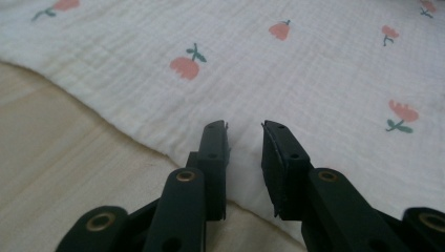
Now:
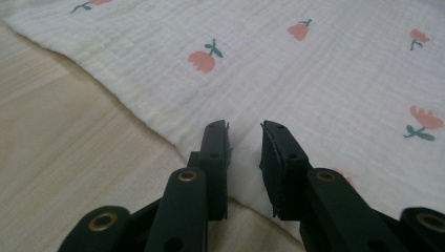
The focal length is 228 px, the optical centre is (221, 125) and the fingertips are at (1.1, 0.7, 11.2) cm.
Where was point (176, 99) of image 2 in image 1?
[162, 108]
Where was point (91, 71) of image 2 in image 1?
[64, 86]
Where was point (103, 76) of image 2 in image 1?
[78, 90]
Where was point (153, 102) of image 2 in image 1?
[137, 113]
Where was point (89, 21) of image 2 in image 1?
[55, 29]
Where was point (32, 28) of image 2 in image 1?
out of view
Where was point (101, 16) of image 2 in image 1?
[68, 23]
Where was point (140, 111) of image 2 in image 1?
[123, 125]
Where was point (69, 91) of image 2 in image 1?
[39, 110]
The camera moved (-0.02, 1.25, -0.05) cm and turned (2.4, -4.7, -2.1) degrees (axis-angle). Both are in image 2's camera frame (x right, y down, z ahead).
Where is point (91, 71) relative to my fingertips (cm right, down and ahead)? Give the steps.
Match in image 1: (64, 86)
Lens distortion: small
Without the rotation = (64, 86) rotated by (-2.4, 4.7, 2.1) degrees = (92, 92)
Parallax in y = 92 - 71 = 21 px
Pixels from centre = 92 - 125 = -33 px
Depth = (focal length · move down - pixels from centre · move ahead) / parallax = (228 · 1.25 - (-33) · (-0.05)) / 21 = (285 - 1.65) / 21 = 283.35 / 21 = 13.5 cm
Right of the camera = (x - centre x) · depth / focal length = (91 - 221) · 13.5 / 228 = -7.7 cm
Down from the camera = (y - centre y) · depth / focal length = (71 - 125) · 13.5 / 228 = -3.2 cm
From the fingertips = (right, down, depth) - fingertips = (-7.7, -3.2, 13.5) - (1.1, 0.7, 11.2) = (-8.8, -3.9, 2.3) cm
Between the fingers? no
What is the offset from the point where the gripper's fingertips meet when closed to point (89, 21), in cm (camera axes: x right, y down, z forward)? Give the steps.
Match in image 1: (55, 29)
Lens distortion: small
Without the rotation = (55, 29) rotated by (-2.4, 4.7, 2.1) degrees = (88, 39)
Parallax in y = 39 - 21 = 18 px
Pixels from centre = 39 - 125 = -86 px
Depth = (focal length · move down - pixels from centre · move ahead) / parallax = (228 · 1.25 - (-86) · (-0.05)) / 18 = (285 - 4.3) / 18 = 280.7 / 18 = 15.6 cm
Right of the camera = (x - centre x) · depth / focal length = (89 - 221) · 15.6 / 228 = -9.0 cm
Down from the camera = (y - centre y) · depth / focal length = (21 - 125) · 15.6 / 228 = -7.1 cm
From the fingertips = (right, down, depth) - fingertips = (-9.0, -7.1, 15.6) - (1.1, 0.7, 11.2) = (-10.1, -7.8, 4.4) cm
Between the fingers? no
